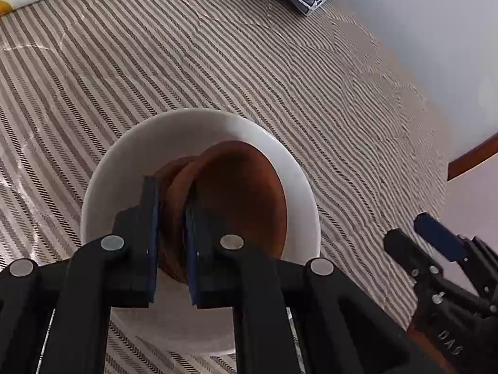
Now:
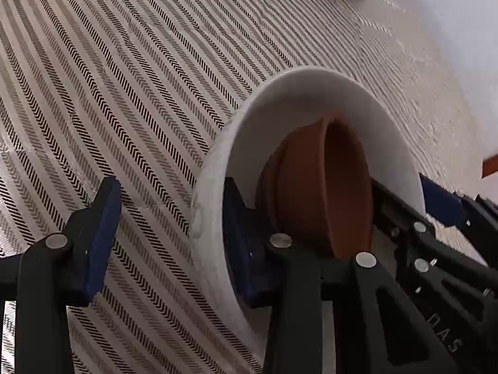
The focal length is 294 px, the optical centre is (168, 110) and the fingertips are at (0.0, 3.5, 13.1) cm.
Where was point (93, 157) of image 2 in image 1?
[36, 186]
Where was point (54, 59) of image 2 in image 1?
[6, 109]
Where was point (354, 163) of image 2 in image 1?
[250, 183]
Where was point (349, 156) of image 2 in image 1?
[243, 177]
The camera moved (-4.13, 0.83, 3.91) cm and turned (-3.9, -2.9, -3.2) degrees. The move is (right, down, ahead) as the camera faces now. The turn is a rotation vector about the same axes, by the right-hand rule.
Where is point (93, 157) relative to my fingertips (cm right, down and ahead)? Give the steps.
In image 1: (36, 186)
Lens distortion: too large to triangulate
Depth by eye ~ 13.1 cm
Right of the camera ~ -3.5 cm
Down from the camera ~ 2.1 cm
From the fingertips = (right, down, depth) - fingertips = (-3.5, 2.1, 13.1) - (0.0, 3.5, 13.1) = (-3.5, -1.4, 0.0) cm
Would closing now pinch that exact spot? maybe
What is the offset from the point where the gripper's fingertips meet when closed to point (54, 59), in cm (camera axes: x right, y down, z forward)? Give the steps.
In image 1: (6, 109)
Lens distortion: too large to triangulate
Depth by eye ~ 14.7 cm
Right of the camera ~ -6.1 cm
Down from the camera ~ -2.7 cm
From the fingertips = (right, down, depth) - fingertips = (-6.1, -2.7, 14.7) - (0.0, 3.5, 13.1) = (-6.1, -6.2, 1.6) cm
Would closing now pinch that exact spot? no
